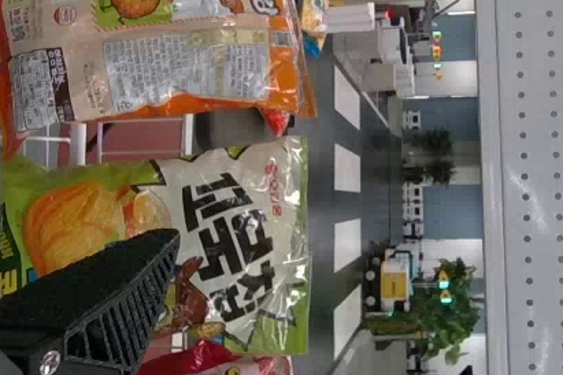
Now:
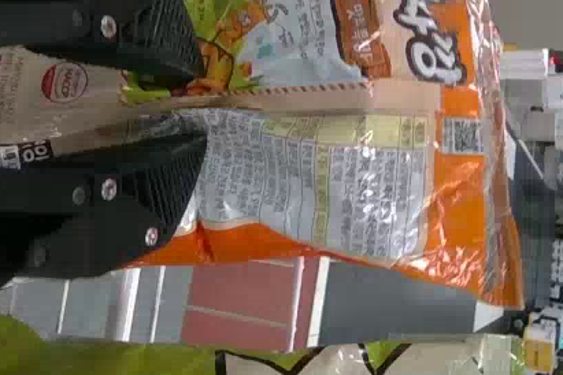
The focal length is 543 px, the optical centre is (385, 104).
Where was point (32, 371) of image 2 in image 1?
[50, 176]
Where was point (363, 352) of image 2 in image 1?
[227, 151]
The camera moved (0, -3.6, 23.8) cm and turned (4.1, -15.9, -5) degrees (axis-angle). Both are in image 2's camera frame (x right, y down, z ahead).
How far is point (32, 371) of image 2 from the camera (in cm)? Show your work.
Same point in image 1: (50, 176)
Lens distortion: small
Without the rotation = (50, 176) rotated by (-4.1, 15.9, 5) degrees = (224, 185)
Shift in x = 224 − 32 = 192 px
Pixels from centre = 224 − 385 = -161 px
Depth = (focal length × move right − pixels from centre × move ahead) / shift = (543 × 0 − (-161) × 23.8) / 192 = (0 − (-3831.8)) / 192 = 3831.8 / 192 = 20.0 cm
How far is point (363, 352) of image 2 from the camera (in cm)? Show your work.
Same point in image 1: (227, 151)
Lens distortion: small
Without the rotation = (227, 151) rotated by (-4.1, 15.9, 5) degrees = (376, 181)
Shift in y = 181 − 352 = -171 px
Pixels from centre = 181 − 104 = 77 px
Depth = (focal length × move down − pixels from centre × move ahead) / shift = (543 × (-3.6) − 77 × 23.8) / (-171) = (-1954.8 − 1832.6) / (-171) = -3787.4 / (-171) = 22.1 cm
